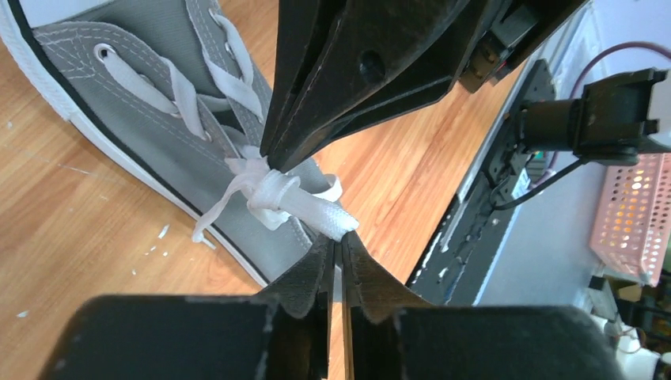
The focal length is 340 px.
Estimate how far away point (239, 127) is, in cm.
16.5
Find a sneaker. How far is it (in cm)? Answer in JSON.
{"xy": [141, 69], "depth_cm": 14.4}
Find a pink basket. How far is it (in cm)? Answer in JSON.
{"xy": [632, 222], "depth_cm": 64.3}
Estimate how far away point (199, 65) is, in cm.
15.5
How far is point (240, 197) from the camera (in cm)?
18.8
